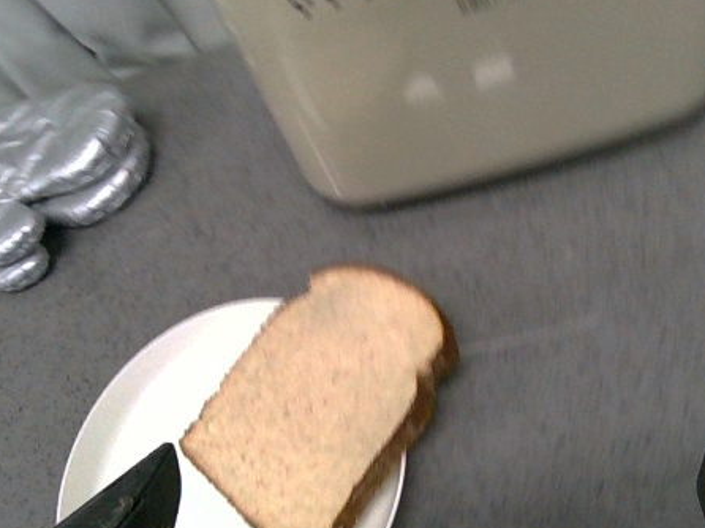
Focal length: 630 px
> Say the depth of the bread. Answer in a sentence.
Along the camera's viewing axis, the bread is 11.7 inches out.
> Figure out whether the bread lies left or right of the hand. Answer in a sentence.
In this image, the bread sits on the gripper's left.
